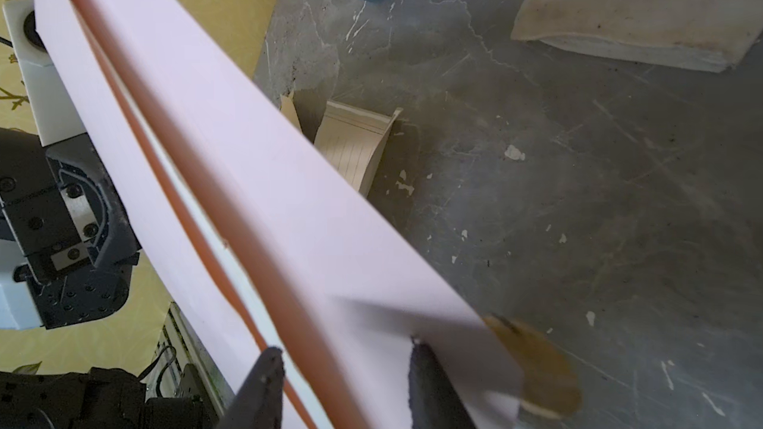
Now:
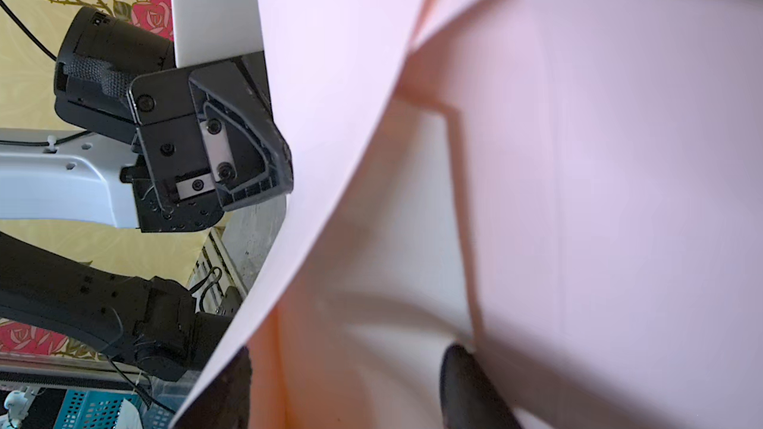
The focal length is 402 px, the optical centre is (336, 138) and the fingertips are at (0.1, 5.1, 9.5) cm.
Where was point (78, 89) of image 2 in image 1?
out of view
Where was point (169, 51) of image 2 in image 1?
[38, 143]
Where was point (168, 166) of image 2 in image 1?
[37, 239]
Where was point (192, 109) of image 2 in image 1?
[53, 181]
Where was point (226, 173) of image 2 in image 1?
[91, 231]
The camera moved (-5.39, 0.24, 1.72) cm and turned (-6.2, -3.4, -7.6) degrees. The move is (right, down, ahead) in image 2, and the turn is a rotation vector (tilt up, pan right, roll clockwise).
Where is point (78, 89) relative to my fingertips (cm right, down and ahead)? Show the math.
In image 1: out of view, so can't triangulate
Depth by eye ≈ 24.2 cm
Right of the camera ≈ -15.7 cm
Down from the camera ≈ -2.8 cm
Offset = (right, down, depth) - fingertips = (-15.7, -2.8, 24.2) - (0.1, 5.1, 9.5) = (-15.8, -7.9, 14.7) cm
Would the fingertips close on that exact spot? no
